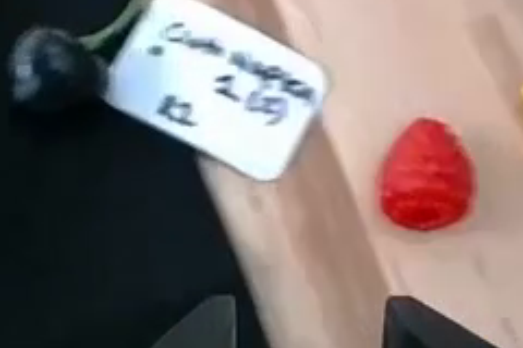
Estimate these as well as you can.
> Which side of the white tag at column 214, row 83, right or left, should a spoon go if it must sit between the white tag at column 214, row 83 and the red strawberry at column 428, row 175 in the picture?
right
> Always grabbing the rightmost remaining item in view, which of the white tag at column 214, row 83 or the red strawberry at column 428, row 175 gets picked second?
the white tag
